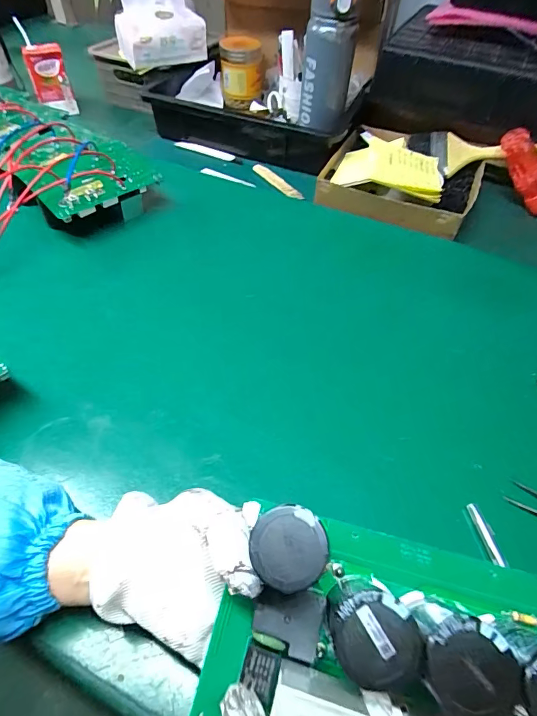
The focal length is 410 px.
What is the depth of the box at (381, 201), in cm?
62.4
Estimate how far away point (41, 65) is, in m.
0.78
